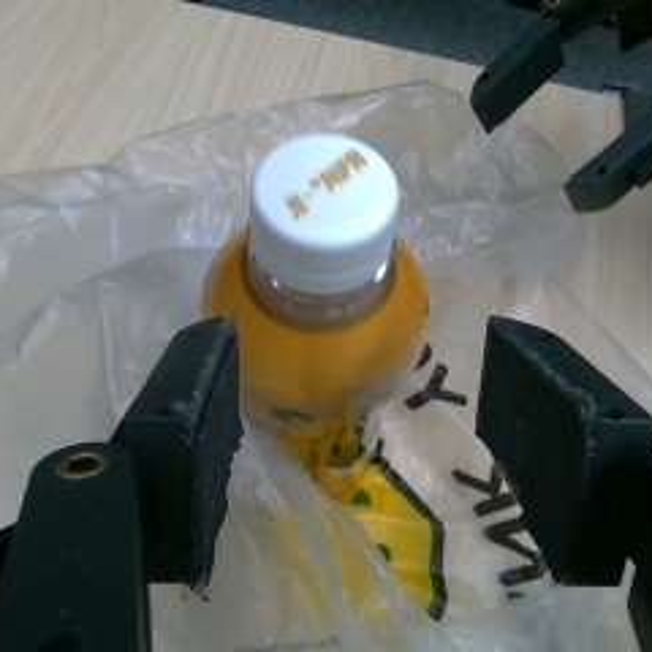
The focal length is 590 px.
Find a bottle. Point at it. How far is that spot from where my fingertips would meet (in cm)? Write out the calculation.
Where the fingertips would meet: pixel (360, 365), depth ≈ 11.4 cm
Bottle: pixel (316, 281), depth ≈ 11.9 cm
Ahead = object depth − fingertip depth = 11.9 − 11.4 = 0.5 cm
Right of the fingertips ≈ -0.8 cm
Down from the fingertips ≈ -1.7 cm
Distance = √(ahead² + right² + down²) = √(0.5² + (-0.8)² + (-1.7)²) = 1.9 cm
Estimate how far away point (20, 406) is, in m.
0.155
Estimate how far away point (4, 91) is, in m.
0.359
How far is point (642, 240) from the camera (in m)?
0.320
